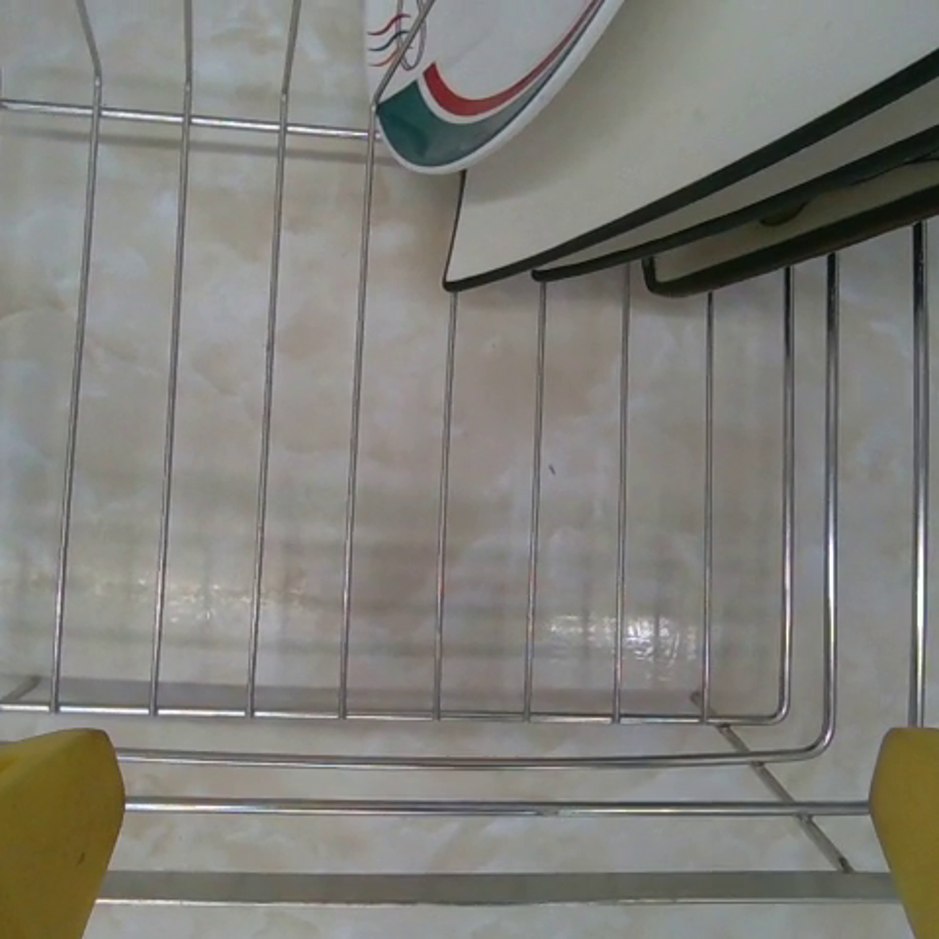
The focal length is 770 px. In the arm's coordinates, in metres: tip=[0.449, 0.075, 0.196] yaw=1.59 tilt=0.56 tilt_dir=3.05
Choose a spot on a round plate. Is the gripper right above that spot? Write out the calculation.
Round plate: at (486, 63)
Spot straight below the gripper: (459, 628)
Error right in the image ≈ 0.006 m
Error up in the image ≈ 0.165 m
Image right, in the arm's axes = (cos(yaw), sin(yaw)) = (cos(1.59), sin(1.59)) = (-0.019, 1.000)
Image up, in the arm's axes = (-sin(yaw), cos(yaw)) = (-1.000, -0.019)
Move = error right * image right + error up * image up = 0.006 * (-0.019, 1.000) + 0.165 * (-1.000, -0.019) = (-0.165, 0.003) m
Target = tip + move = (0.449, 0.075) + (-0.165, 0.003) = (0.284, 0.078) m
Length of the move = sqrt((-0.165)^2 + 0.003^2) = 0.165 m
Lined up (within 0.02 m)? 0.165 >= 0.02, so no
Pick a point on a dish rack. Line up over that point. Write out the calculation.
Dish rack: at (421, 732)
Spot straight below the gripper: (459, 628)
Error right in the image ≈ -0.014 m
Error up in the image ≈ -0.037 m
Image right, in the arm's axes = (cos(yaw), sin(yaw)) = (cos(1.59), sin(1.59)) = (-0.019, 1.000)
Image up, in the arm's axes = (-sin(yaw), cos(yaw)) = (-1.000, -0.019)
Move = error right * image right + error up * image up = -0.014 * (-0.019, 1.000) + (-0.037) * (-1.000, -0.019) = (0.037, -0.013) m
Target = tip + move = (0.449, 0.075) + (0.037, -0.013) = (0.486, 0.062) m
Length of the move = sqrt(0.037^2 + (-0.013)^2) = 0.039 m
Lined up already (within 0.02 m)? 0.039 >= 0.02, so no
